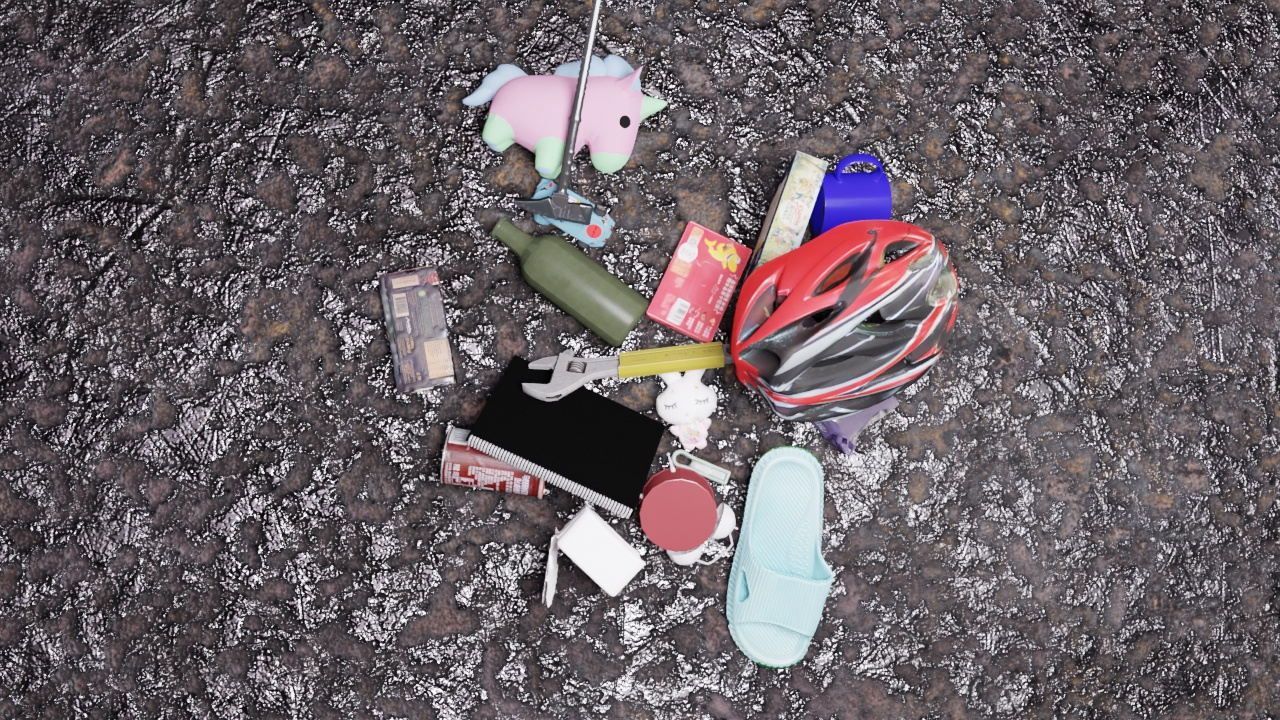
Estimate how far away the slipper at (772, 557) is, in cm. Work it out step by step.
Edge pixels: (807, 451), (762, 665)
Actual span across the view ~ 26.2 cm
Span in the image = sqrt((807 - 762)**2 + (665 - 451)**2) = 219 px
Focal length ~ 920 px
Distance from the camera = focal length * actual span / span in the image = 920 * 26.2 / 219 = 110.1 cm
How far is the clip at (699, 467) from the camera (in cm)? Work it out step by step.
Edge pixels: (668, 456), (730, 477)
Actual span across the view ~ 8.1 cm
Span in the image = sqrt((730 - 668)**2 + (477 - 456)**2) = 65 px
Distance from the camera = focal length * actual span / span in the image = 920 * 8.1 / 65 = 114.6 cm
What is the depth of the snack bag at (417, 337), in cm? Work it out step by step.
Edge pixels: (407, 270), (427, 389)
Actual span across the view ~ 14.8 cm
Span in the image = sqrt((427 - 407)**2 + (389 - 270)**2) = 121 px
Distance from the camera = focal length * actual span / span in the image = 920 * 14.8 / 121 = 112.5 cm
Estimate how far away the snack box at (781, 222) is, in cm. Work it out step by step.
Edge pixels: (796, 152), (751, 272)
Actual span across the view ~ 15.5 cm
Span in the image = sqrt((796 - 751)**2 + (272 - 152)**2) = 128 px
Distance from the camera = focal length * actual span / span in the image = 920 * 15.5 / 128 = 111.4 cm
